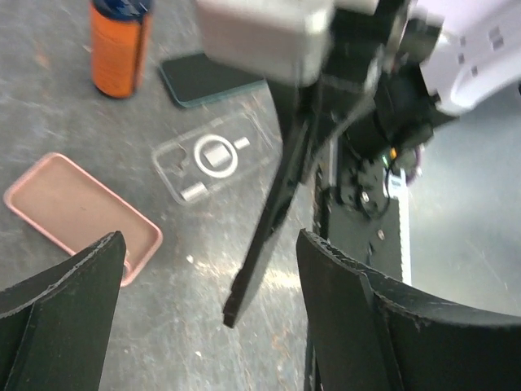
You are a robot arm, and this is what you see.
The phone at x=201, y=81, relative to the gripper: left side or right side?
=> left
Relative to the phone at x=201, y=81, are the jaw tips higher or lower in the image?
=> lower
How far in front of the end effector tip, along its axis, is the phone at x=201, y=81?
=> 33.1 centimeters
